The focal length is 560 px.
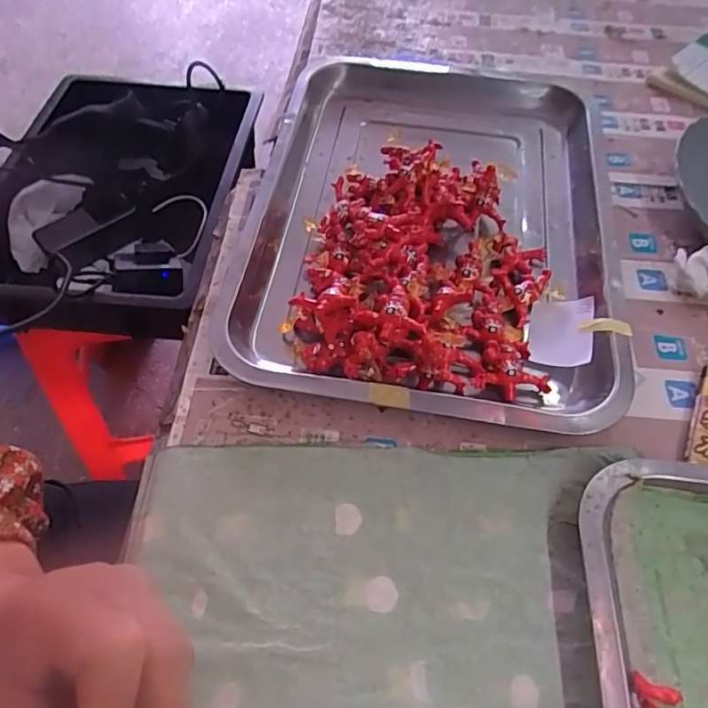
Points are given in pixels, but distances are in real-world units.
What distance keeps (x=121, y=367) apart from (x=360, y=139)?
3.041 ft

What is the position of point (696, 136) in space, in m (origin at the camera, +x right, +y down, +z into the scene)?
(0.266, -0.168, 0.444)

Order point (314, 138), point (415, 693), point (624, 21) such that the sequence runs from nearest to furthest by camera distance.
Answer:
point (415, 693)
point (314, 138)
point (624, 21)

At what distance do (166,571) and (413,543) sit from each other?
0.131 meters

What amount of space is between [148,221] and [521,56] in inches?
20.56

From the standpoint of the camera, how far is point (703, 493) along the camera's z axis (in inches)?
12.07

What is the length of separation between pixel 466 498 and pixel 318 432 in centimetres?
9.4

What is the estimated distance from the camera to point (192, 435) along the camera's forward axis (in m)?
0.334

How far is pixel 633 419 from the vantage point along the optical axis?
348 mm

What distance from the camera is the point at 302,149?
1.550 feet

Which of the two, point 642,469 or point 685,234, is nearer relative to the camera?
point 642,469

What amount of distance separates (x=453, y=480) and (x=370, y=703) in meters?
0.121

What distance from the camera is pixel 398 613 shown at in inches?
11.21

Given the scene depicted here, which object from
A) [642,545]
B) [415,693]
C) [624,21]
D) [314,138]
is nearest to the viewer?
[415,693]

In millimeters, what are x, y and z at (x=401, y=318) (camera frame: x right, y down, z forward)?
(28, -21, 334)

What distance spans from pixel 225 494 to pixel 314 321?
4.69 inches

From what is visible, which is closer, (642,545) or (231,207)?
(642,545)

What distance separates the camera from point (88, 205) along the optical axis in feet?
2.492

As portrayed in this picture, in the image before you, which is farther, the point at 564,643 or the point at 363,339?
the point at 363,339

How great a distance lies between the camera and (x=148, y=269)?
26.99 inches

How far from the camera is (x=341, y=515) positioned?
12.25 inches

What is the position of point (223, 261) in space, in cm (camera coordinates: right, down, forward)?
(-9.7, -6.8, 41.3)

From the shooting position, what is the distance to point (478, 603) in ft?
0.943
